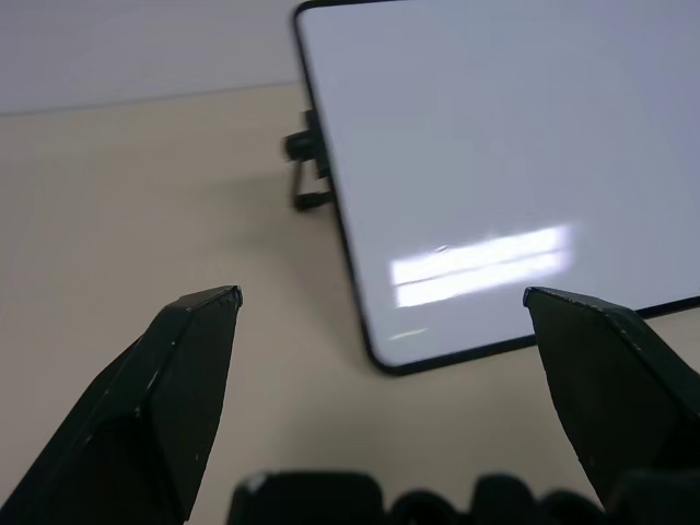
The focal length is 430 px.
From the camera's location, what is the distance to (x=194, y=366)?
0.073 meters

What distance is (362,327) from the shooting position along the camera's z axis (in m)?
0.188

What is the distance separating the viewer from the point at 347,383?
0.186 m

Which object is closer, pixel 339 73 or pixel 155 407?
pixel 155 407

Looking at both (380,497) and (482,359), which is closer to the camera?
(380,497)

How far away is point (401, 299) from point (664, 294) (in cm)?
13.0

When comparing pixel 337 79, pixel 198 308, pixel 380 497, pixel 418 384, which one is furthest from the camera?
pixel 337 79

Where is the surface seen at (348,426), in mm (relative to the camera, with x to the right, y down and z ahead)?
(0, 62, 164)

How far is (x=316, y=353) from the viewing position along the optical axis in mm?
202

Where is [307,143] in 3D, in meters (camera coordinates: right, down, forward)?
(-0.020, -0.058, 0.209)

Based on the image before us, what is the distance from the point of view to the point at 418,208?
0.671 feet

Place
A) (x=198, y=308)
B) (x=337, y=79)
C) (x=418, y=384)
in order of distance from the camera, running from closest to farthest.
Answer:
(x=198, y=308)
(x=418, y=384)
(x=337, y=79)

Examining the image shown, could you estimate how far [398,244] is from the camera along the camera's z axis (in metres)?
0.198

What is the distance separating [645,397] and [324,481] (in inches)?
1.97

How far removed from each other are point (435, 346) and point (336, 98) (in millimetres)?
129

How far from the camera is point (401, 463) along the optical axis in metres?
0.151

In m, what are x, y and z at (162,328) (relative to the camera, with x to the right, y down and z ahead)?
(-0.031, 0.011, 0.071)

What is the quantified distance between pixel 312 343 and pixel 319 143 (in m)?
0.096

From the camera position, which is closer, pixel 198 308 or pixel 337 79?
pixel 198 308

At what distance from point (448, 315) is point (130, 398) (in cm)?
15.1

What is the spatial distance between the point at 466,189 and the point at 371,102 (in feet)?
0.213

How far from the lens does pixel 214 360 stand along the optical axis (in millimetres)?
84

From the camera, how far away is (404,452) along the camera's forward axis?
15.5cm
